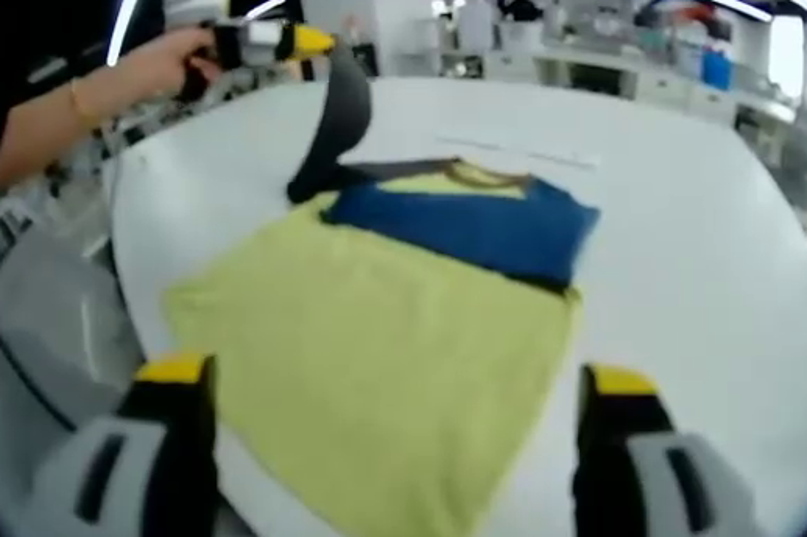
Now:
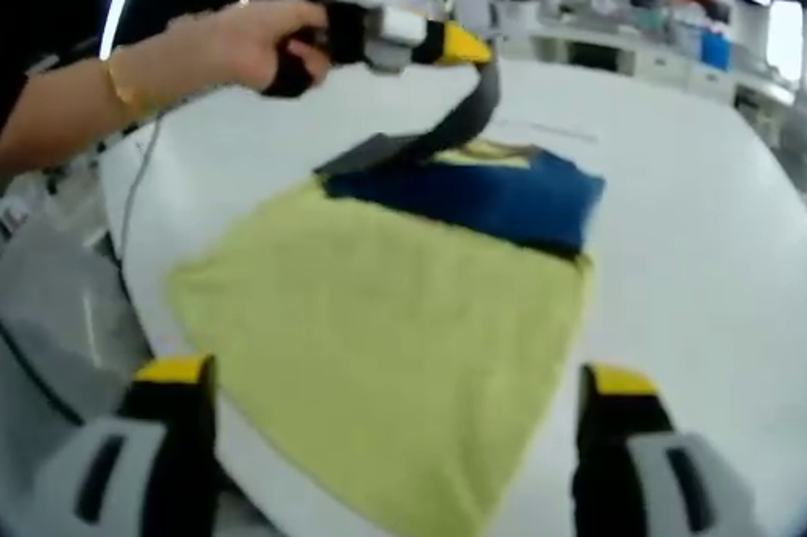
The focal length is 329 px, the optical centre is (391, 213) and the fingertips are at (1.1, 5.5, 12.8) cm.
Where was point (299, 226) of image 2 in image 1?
[295, 250]
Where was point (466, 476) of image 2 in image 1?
[445, 505]
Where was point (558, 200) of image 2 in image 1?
[550, 231]
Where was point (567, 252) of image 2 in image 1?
[556, 286]
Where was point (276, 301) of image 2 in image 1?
[269, 324]
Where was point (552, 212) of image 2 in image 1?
[543, 244]
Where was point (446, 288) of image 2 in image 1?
[434, 319]
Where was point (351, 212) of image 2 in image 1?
[346, 239]
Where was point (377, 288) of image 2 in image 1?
[368, 317]
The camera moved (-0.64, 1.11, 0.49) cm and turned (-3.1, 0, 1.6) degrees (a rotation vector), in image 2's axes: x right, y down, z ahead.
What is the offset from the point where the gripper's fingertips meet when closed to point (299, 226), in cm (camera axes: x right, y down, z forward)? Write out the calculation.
In image 1: (295, 250)
Lens distortion: small
Corrected for the turn = (295, 250) rotated by (3.1, 0, -1.6) degrees = (296, 235)
Disparity in y = 235 - 226 = 9 px, too small to triangulate
Depth by eye ~ 34.8 cm
Right of the camera ~ -10.0 cm
Down from the camera ~ 1.5 cm
From the fingertips = (right, down, depth) - fingertips = (-10.0, 1.5, 34.8) - (1.1, 5.5, 12.8) = (-11.1, -4.0, 22.0) cm
Would closing now pinch that exact spot? no
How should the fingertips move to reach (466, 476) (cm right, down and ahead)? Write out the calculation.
In image 1: (445, 505)
Lens distortion: too large to triangulate
Depth by eye ~ 13.0 cm
Right of the camera ~ 4.0 cm
Down from the camera ~ 14.1 cm
From the fingertips = (right, down, depth) - fingertips = (4.0, 14.1, 13.0) - (1.1, 5.5, 12.8) = (2.9, 8.6, 0.2) cm
Would closing now pinch that exact spot? no
